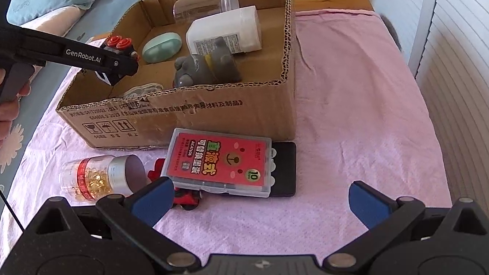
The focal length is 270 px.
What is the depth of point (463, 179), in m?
0.417
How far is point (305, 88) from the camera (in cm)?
29.8
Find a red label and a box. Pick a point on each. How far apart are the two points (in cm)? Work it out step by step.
Red label: pixel (203, 157), depth ≈ 22.0 cm
Box: pixel (256, 107), depth ≈ 21.3 cm
Offset across the image ≈ 6.0 cm
Depth offset = 22.0 − 21.3 = 0.7 cm
Total distance = √(offset across the image² + depth offset²) = √(6.0² + 0.7²) = 6.0 cm
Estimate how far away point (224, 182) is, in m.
0.206
